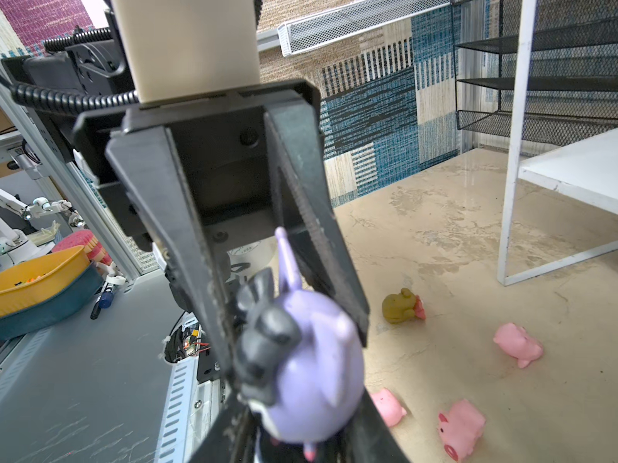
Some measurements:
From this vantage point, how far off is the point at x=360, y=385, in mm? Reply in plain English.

Relative to the camera, the point at x=360, y=385 sits at a depth of 66mm.

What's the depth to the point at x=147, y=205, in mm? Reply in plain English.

Seen from the camera, the point at x=147, y=205 lies at a depth of 74mm.

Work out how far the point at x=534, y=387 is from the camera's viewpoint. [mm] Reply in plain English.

The point at x=534, y=387 is at a depth of 268mm.

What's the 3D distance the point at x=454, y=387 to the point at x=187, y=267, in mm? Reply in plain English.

The segment joining the point at x=454, y=387 and the point at x=187, y=267 has a length of 321mm.

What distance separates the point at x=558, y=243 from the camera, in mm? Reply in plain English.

The scene depth at the point at x=558, y=243 is 403mm.

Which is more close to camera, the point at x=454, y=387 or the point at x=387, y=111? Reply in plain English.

For the point at x=454, y=387 versus the point at x=387, y=111, closer to the camera is the point at x=454, y=387.

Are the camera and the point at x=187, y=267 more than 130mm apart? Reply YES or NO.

NO

